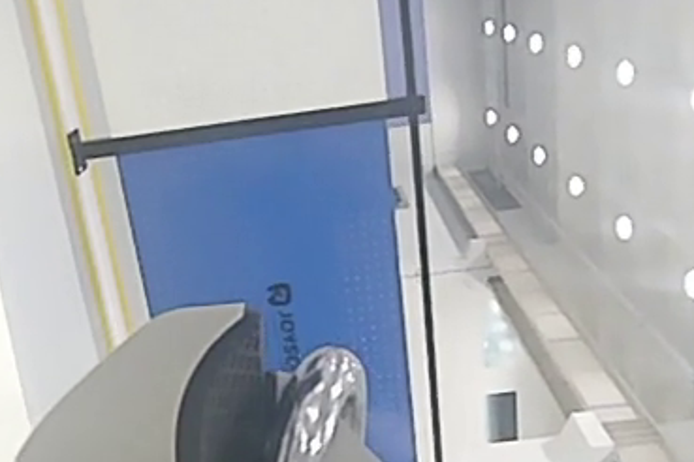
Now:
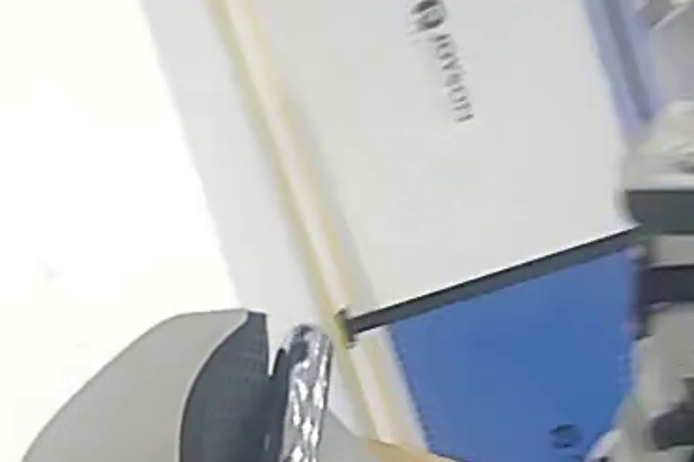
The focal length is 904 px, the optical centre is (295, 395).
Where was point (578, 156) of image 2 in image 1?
[336, 17]
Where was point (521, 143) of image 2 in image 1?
out of view
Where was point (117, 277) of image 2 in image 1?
out of view
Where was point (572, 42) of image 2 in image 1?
out of view
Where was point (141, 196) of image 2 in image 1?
out of view
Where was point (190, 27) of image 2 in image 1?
out of view
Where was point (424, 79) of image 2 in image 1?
out of view
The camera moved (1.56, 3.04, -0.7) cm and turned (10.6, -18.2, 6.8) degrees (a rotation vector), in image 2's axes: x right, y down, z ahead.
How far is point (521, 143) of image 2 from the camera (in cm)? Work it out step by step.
In image 1: out of view, so can't triangulate
Depth by eye ~ 286.7 cm
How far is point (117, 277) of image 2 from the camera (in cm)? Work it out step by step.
In image 1: out of view, so can't triangulate
Depth by eye ~ 49.6 cm
